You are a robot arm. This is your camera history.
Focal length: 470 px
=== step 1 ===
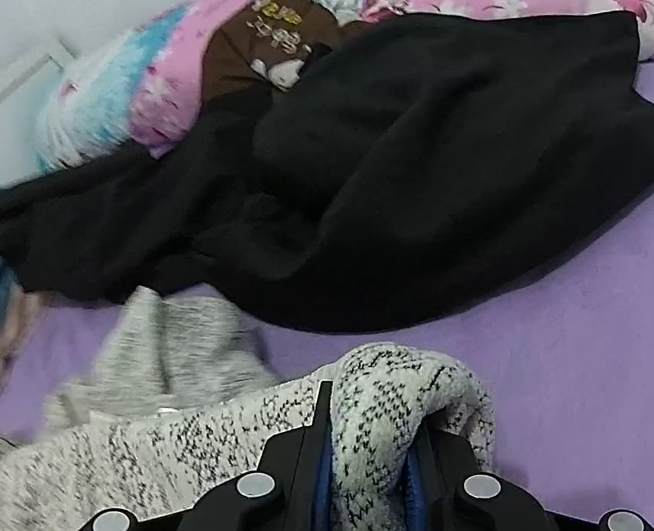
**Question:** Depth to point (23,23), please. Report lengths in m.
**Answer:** Approx. 1.12 m

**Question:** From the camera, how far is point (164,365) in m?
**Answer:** Approx. 0.42 m

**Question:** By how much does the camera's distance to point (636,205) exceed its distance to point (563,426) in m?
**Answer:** Approx. 0.11 m

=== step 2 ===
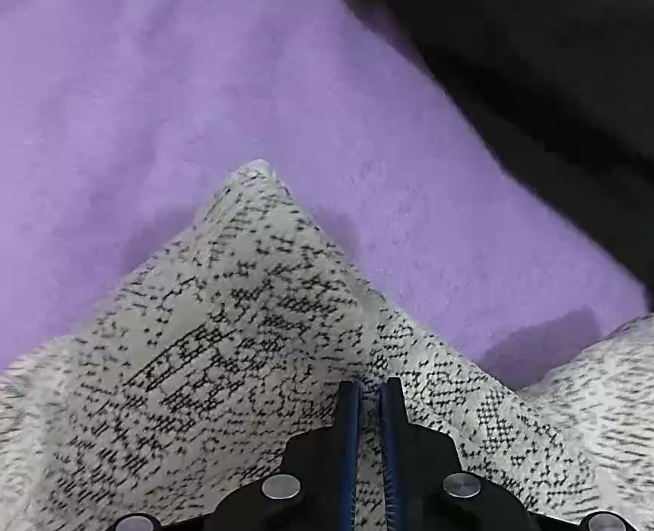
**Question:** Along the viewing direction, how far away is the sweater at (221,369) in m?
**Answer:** Approx. 0.14 m

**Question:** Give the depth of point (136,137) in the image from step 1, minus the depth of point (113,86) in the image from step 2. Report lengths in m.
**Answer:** 0.71 m

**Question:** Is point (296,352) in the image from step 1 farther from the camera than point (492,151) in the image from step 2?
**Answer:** Yes

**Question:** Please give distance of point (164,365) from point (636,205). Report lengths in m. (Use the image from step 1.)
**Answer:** Approx. 0.51 m

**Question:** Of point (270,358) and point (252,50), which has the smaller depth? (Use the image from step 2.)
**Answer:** Point (270,358)

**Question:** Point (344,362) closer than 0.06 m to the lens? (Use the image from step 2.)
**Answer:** No

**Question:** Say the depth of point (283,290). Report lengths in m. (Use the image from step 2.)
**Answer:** Approx. 0.14 m

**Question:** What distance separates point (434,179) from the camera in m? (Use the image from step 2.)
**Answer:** Approx. 0.27 m

